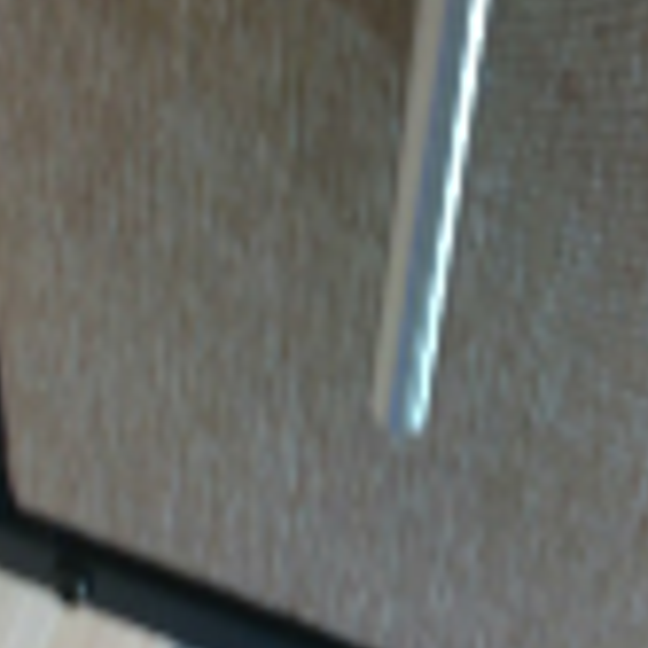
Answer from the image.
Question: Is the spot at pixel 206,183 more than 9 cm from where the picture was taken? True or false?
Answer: True

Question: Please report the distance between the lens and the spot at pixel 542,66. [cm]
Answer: It's about 16.9 cm away.

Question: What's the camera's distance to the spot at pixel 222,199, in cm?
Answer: 20.1 cm, roughly.

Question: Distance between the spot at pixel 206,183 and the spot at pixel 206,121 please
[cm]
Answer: About 1.1 cm.

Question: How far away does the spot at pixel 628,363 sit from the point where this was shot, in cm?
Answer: It's 19.0 cm away.

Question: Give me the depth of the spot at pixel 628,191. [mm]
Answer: Somewhere near 175 mm.

